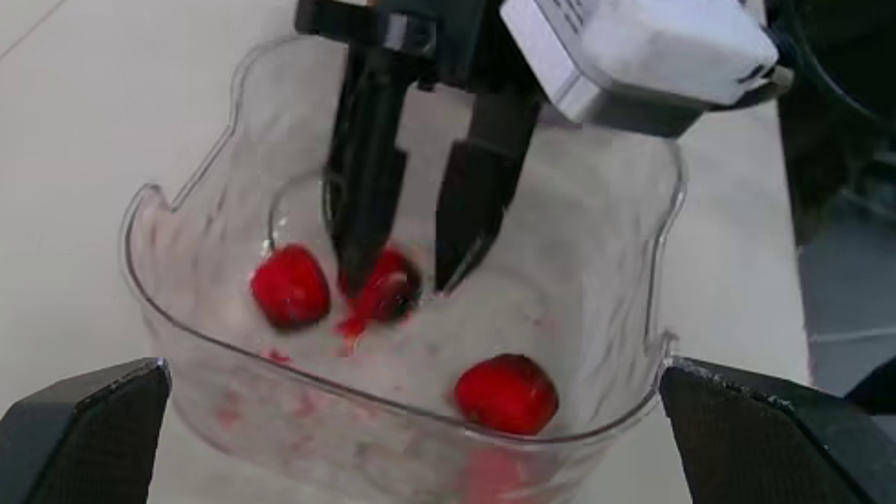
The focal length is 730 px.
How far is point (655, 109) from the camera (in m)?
0.147
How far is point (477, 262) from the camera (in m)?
0.266
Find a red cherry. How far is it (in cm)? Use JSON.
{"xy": [288, 286], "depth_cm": 26.6}
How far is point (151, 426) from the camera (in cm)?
9.2
